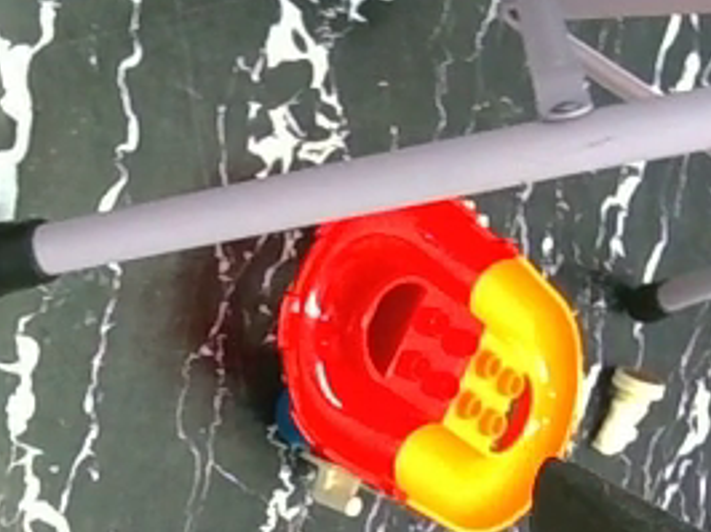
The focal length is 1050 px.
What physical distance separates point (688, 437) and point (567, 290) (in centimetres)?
16.4

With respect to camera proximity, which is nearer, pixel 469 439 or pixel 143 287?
pixel 143 287

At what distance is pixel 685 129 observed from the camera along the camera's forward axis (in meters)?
0.231

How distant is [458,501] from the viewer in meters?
0.380

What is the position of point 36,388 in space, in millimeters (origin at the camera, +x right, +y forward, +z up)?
(-93, 295, -36)

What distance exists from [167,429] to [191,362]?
23 millimetres

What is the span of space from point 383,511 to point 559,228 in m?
0.150

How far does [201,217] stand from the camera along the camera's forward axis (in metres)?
0.250

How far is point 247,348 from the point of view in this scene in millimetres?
352

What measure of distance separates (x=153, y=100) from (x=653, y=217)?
30.1cm

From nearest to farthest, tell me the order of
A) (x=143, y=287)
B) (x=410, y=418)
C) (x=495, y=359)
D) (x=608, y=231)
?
(x=143, y=287)
(x=410, y=418)
(x=495, y=359)
(x=608, y=231)

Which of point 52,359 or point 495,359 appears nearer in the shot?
point 52,359

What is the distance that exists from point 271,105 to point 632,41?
0.217 meters

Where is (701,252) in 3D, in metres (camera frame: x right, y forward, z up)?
(0.179, 0.572, 0.006)

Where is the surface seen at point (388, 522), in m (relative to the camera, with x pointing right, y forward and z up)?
(0.013, 0.420, -0.104)

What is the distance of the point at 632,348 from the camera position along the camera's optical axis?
1.761 ft

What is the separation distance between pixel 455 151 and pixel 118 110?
112 millimetres

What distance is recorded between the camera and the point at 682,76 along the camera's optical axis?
53.0 centimetres

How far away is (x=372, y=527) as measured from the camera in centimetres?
41.2

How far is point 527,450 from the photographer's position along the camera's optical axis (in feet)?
1.331

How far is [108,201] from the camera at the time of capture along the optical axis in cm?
30.5

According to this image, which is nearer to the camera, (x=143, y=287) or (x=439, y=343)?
(x=143, y=287)

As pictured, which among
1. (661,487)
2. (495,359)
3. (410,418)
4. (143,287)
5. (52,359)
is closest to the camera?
(52,359)
